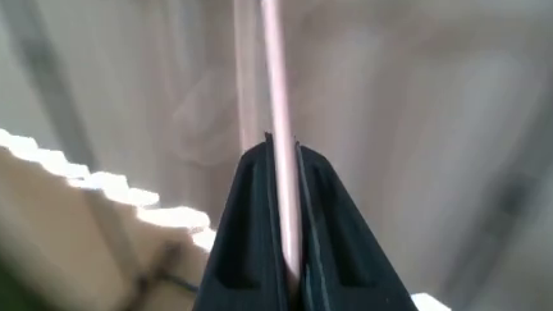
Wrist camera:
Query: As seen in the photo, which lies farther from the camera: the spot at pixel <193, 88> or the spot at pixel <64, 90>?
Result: The spot at pixel <64, 90>
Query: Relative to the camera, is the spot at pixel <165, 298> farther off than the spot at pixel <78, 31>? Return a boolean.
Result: True
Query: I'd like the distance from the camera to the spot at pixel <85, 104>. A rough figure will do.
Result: 1104 millimeters
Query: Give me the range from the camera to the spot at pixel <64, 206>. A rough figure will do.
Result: 1361 millimeters
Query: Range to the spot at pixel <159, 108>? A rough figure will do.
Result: 1021 millimeters
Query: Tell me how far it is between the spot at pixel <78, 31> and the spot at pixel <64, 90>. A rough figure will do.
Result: 220 millimeters
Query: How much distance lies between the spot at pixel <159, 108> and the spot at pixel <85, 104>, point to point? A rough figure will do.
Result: 245 millimeters
